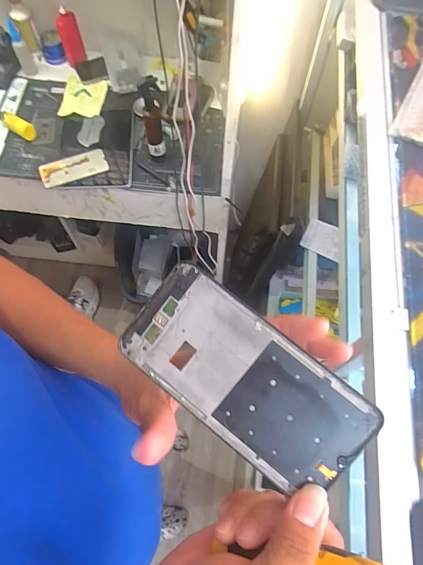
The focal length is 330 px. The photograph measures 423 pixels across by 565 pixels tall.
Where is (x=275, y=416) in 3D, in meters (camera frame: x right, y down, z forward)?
(0.039, 0.084, 0.183)

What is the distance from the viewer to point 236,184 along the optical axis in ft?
4.26

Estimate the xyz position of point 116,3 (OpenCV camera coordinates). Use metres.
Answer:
(-0.227, -0.626, 0.970)

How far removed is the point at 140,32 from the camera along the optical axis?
40.50 inches

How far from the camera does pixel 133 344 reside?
0.680 ft

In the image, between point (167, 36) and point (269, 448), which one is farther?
point (167, 36)

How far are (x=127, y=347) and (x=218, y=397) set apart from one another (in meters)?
0.07

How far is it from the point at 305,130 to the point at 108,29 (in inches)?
24.18

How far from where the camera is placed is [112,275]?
1603 mm

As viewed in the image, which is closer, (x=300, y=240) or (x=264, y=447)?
(x=264, y=447)

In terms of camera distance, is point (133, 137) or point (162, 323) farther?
point (133, 137)

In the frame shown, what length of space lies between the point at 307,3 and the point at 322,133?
302 millimetres

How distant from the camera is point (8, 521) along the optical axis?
0.15m

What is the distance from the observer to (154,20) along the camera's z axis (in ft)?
3.19

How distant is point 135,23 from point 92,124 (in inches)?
11.33

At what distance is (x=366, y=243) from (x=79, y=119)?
31.52 inches

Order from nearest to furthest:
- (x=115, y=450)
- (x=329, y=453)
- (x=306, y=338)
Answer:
(x=329, y=453)
(x=306, y=338)
(x=115, y=450)

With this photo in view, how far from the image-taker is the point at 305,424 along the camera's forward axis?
180 millimetres

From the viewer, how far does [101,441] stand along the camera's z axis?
259 mm

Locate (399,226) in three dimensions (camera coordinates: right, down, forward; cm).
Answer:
(22.6, -5.5, 41.9)

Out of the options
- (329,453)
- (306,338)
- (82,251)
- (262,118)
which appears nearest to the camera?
(329,453)

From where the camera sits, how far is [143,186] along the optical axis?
83.7 centimetres

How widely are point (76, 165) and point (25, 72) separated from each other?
38.5 centimetres
